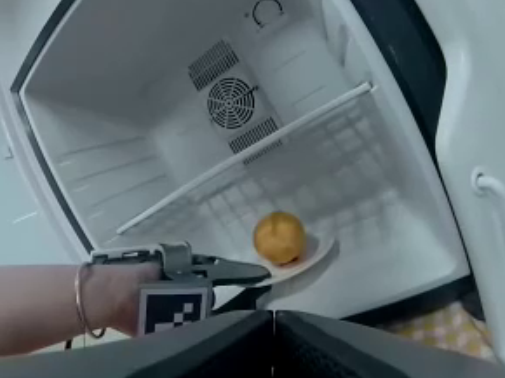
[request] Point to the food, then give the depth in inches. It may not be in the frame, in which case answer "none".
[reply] 277,237, 13.7 in
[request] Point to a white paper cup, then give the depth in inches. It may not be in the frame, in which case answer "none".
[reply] none
